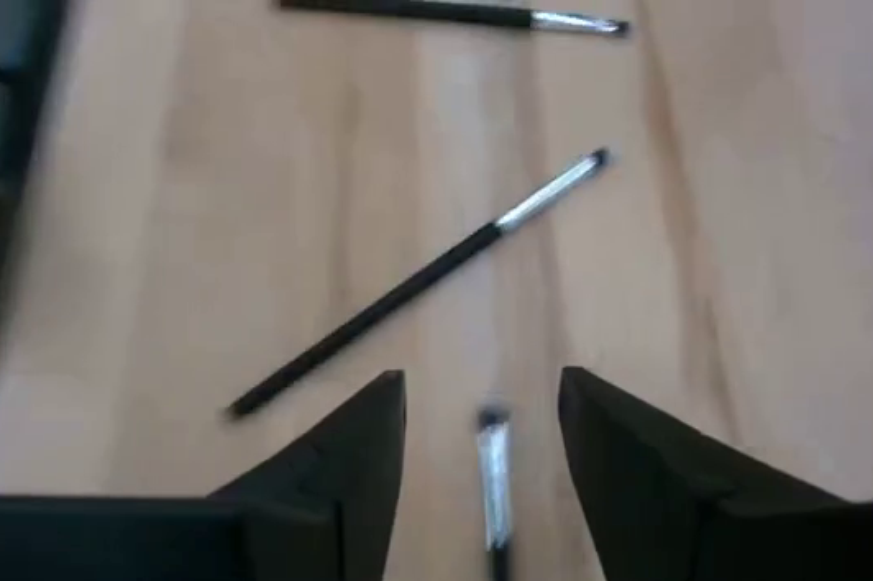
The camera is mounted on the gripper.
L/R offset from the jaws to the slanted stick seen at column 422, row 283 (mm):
12 left
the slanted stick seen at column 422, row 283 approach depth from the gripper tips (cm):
6.2
